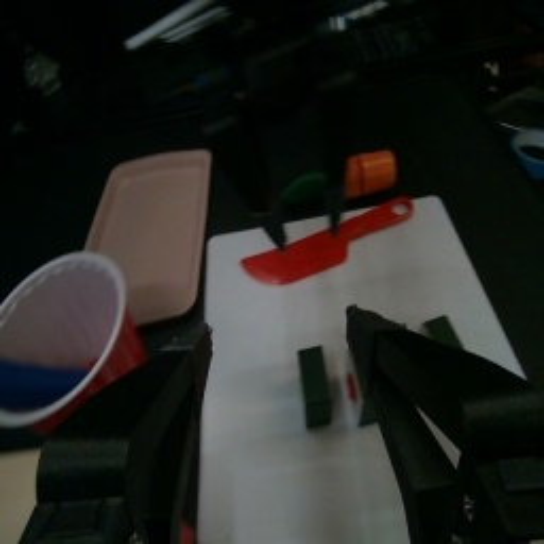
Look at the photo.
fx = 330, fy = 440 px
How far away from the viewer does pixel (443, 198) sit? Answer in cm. 33.4 cm
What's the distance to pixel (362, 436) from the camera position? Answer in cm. 23.6 cm
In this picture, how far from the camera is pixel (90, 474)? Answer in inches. 2.7 in
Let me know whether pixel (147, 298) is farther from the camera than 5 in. yes
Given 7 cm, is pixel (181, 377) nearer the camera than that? no
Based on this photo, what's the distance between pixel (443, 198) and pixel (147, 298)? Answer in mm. 307 mm
